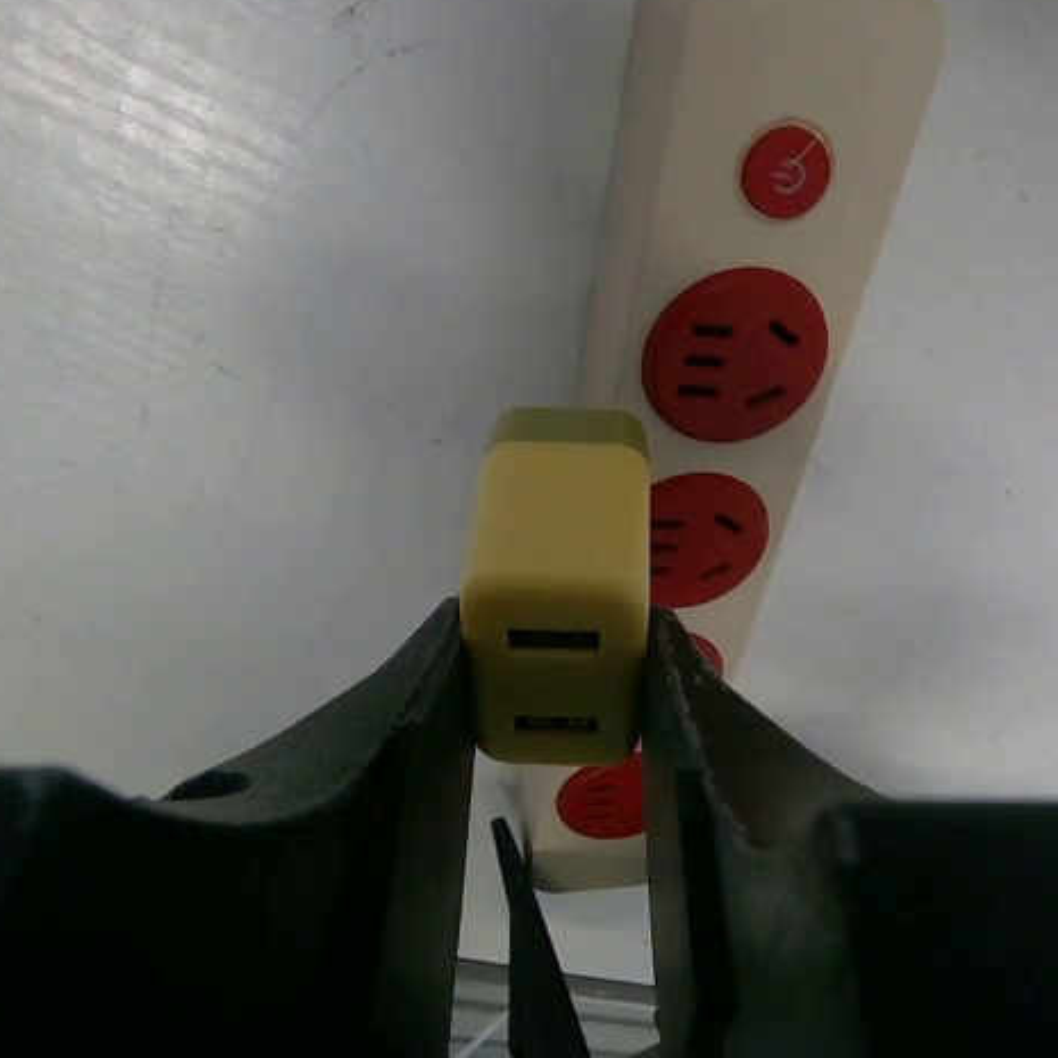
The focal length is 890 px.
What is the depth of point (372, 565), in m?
0.22
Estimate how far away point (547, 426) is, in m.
0.15
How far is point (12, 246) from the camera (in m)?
0.16
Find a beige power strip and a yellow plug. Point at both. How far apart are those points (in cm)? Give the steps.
Beige power strip: pixel (779, 85), depth ≈ 14.3 cm
Yellow plug: pixel (556, 579), depth ≈ 12.9 cm
Offset in the image plane ≈ 8.6 cm
Depth offset = 14.3 − 12.9 = 1.4 cm
Distance = √(offset in the image plane² + depth offset²) = √(8.6² + 1.4²) = 8.7 cm
